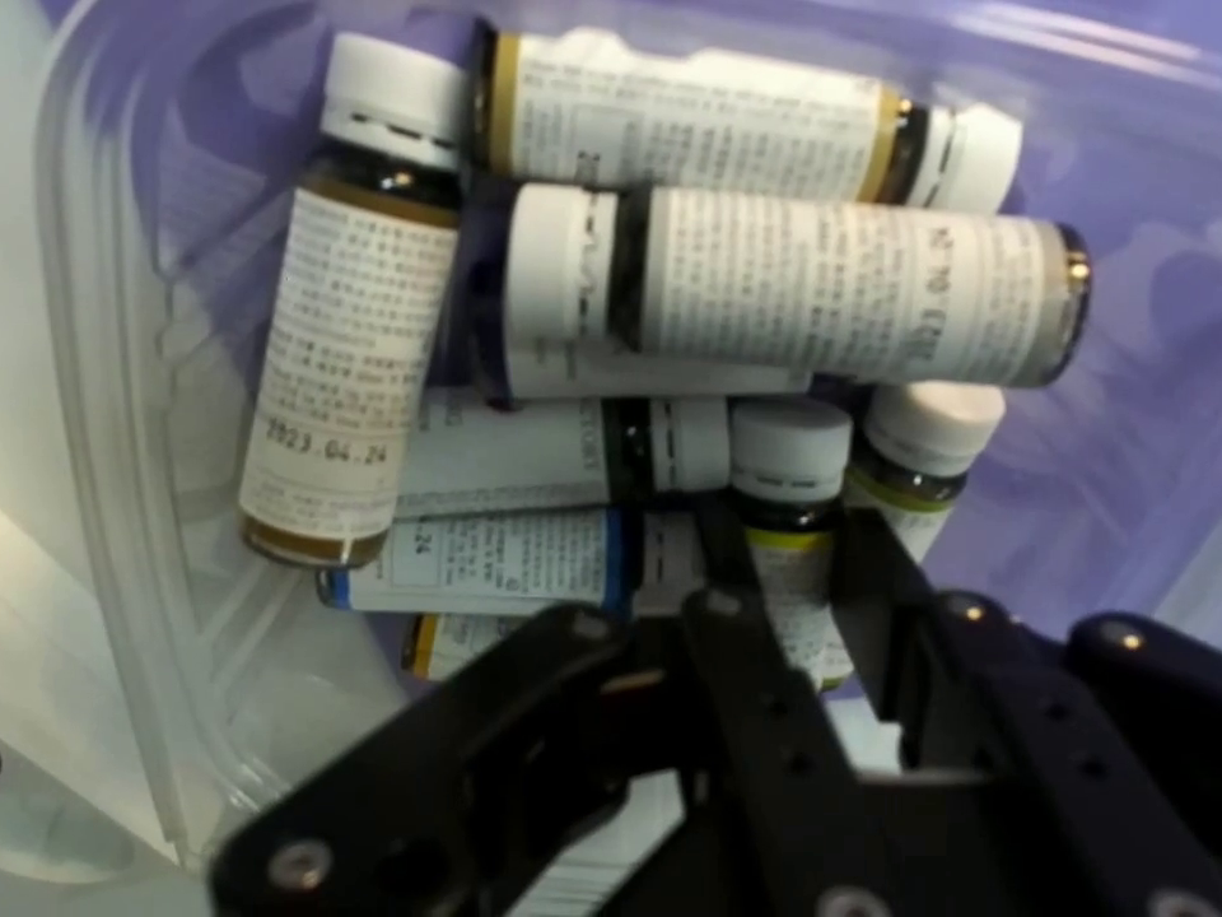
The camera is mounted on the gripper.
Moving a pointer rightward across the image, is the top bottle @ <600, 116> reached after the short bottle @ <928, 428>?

No

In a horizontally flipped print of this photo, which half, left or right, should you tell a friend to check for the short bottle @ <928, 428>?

Left

